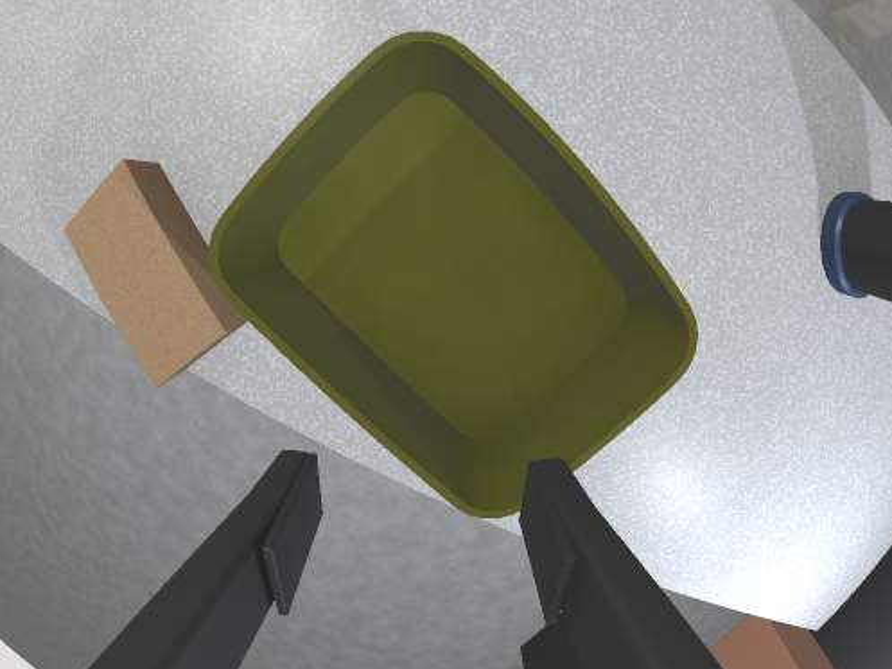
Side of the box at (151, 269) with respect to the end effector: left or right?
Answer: left
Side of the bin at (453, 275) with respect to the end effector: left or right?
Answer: right
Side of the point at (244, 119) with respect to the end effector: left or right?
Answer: left
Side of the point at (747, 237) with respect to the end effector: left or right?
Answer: right
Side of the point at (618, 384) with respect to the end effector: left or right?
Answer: right
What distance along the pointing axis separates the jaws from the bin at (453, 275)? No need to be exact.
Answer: about 6 in
